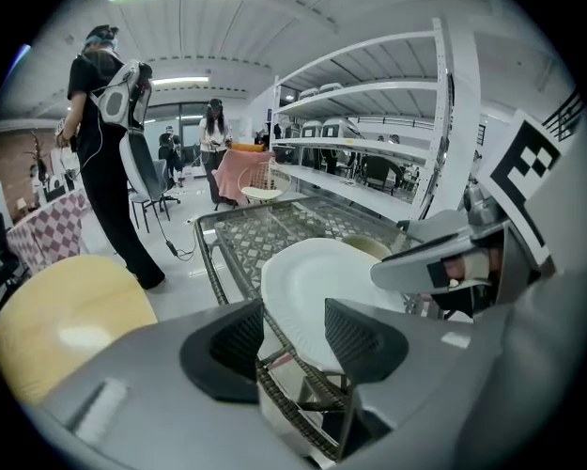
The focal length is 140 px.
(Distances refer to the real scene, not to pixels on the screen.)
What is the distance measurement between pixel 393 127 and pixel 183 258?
25.408ft

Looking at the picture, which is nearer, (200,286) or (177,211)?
(200,286)

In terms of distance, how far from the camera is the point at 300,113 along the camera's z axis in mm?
1451

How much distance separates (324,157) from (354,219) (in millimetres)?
1747

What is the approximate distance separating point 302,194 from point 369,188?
4.094ft

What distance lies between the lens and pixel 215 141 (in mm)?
1558

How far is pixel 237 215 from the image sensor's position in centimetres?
44.3

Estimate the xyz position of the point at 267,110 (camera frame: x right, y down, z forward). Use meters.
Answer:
(-0.869, -4.250, 3.810)

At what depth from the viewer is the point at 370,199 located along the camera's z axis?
102.0 cm

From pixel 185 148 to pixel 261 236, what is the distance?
16.508 ft

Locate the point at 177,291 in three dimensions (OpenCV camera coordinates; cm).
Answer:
(-82.2, 41.4, 80.0)

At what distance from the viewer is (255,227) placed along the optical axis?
0.407 m

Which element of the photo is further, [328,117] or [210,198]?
[210,198]

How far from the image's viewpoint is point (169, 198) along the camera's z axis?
6.333 ft

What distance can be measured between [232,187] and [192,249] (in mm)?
786

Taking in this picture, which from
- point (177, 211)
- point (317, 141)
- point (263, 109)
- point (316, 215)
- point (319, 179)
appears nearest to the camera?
point (316, 215)

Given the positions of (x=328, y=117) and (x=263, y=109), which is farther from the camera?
(x=263, y=109)

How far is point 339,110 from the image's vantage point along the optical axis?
1.189 meters

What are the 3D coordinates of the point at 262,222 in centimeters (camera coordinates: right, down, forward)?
(-9.7, -4.0, 43.5)

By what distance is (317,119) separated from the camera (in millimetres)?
1630

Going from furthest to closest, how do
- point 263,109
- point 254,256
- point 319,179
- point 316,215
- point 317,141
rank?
point 263,109 → point 319,179 → point 317,141 → point 316,215 → point 254,256

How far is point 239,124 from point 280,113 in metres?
3.140

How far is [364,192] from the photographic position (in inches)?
46.56
